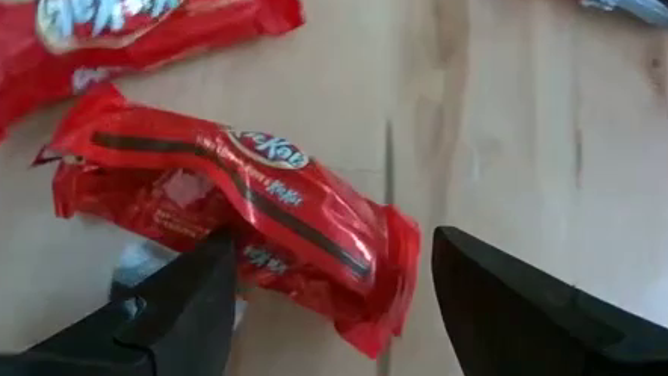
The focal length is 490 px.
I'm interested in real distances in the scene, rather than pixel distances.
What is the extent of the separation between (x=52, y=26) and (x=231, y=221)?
5.4cm

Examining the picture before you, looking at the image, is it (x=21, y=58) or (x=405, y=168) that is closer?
(x=21, y=58)

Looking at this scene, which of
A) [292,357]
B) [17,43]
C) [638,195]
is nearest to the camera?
[17,43]

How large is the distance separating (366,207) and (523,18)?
8.1 cm

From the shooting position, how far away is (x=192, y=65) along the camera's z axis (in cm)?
12.2

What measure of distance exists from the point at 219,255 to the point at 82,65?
0.05m

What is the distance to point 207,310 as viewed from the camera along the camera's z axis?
0.255ft

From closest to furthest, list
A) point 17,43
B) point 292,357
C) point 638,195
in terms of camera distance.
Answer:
point 17,43
point 292,357
point 638,195

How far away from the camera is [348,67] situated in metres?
0.13

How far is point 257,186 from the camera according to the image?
0.10m

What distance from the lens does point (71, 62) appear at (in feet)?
0.33

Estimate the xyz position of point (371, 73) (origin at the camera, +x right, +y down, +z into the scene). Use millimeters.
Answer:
(10, -31, 133)

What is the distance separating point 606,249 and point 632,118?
0.04 meters

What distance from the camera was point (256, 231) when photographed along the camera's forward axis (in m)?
0.10

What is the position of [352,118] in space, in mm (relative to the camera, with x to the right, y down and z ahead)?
(5, -18, 129)

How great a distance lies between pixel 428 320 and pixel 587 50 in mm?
94

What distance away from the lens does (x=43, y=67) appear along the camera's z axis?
0.10 meters

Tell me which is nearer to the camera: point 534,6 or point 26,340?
point 26,340

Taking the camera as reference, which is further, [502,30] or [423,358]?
[502,30]

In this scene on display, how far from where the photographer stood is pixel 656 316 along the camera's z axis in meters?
0.14

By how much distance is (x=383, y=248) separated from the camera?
0.11 m

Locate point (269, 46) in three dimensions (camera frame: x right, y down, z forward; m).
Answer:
(-0.017, -0.038, 0.128)
